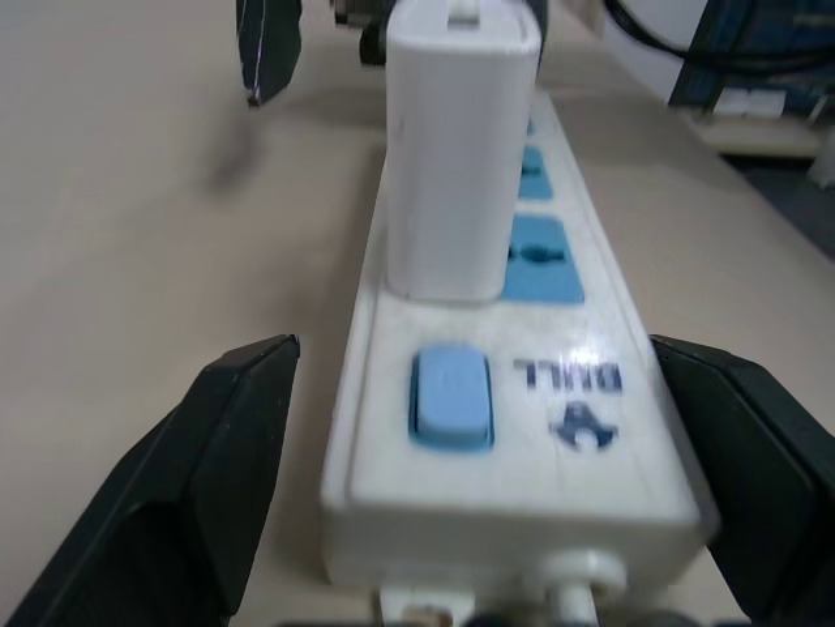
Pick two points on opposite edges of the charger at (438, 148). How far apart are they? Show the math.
Actual size: about 2.3 cm
Edges: (388, 147), (523, 152)
Size in pixels = sqrt((523 - 388)^2 + (152 - 147)^2) = 135 px
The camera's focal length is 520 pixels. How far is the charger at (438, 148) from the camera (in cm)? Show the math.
Distance from the camera = focal length * actual size / size in pixels = 520 * 2.3 / 135 = 8.9 cm
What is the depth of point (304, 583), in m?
0.094
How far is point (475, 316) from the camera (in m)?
0.102
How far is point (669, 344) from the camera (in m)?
0.095
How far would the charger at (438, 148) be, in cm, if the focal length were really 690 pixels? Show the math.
Distance from the camera = focal length * actual size / size in pixels = 690 * 2.3 / 135 = 11.8 cm
